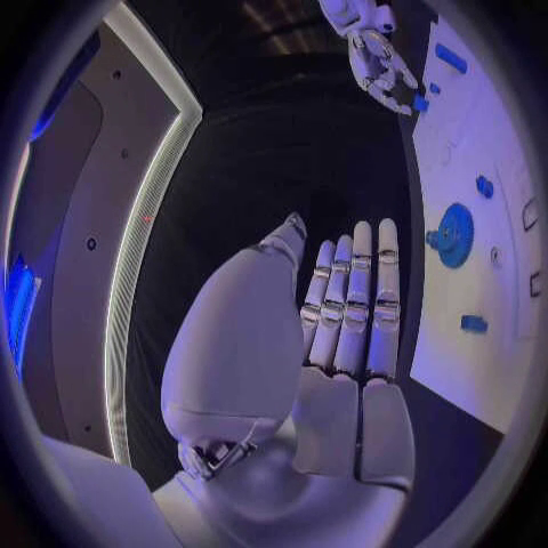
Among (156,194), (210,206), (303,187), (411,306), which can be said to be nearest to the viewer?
(411,306)

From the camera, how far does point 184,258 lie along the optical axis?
27.80 inches

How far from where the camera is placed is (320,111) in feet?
2.168

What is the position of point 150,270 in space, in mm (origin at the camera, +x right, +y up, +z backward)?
(-841, 17, -821)

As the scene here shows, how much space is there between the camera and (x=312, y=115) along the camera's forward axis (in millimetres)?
672

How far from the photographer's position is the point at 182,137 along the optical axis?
44.10 inches

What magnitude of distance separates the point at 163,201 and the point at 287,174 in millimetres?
1030

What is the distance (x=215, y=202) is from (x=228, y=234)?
219mm

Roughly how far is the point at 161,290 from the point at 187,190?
0.551m

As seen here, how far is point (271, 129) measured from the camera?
0.758 m

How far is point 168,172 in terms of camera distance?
105.0 centimetres

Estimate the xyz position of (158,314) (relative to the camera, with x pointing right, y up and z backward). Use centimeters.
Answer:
(-66.0, -18.4, -69.7)

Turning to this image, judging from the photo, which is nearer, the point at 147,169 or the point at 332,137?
the point at 332,137

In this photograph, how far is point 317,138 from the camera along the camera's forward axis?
23.75 inches

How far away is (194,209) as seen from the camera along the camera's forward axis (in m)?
0.785

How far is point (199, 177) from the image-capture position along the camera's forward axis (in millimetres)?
873

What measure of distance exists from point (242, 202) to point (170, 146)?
1.167 meters

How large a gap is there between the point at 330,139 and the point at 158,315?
1.123 m

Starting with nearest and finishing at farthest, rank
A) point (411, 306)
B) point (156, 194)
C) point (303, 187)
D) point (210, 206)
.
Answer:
1. point (411, 306)
2. point (303, 187)
3. point (210, 206)
4. point (156, 194)

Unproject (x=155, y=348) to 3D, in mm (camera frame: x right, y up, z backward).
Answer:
(-665, -333, -655)

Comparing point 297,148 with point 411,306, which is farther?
point 297,148

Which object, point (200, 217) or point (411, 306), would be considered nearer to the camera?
point (411, 306)

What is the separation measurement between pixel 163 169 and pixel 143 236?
0.521 m
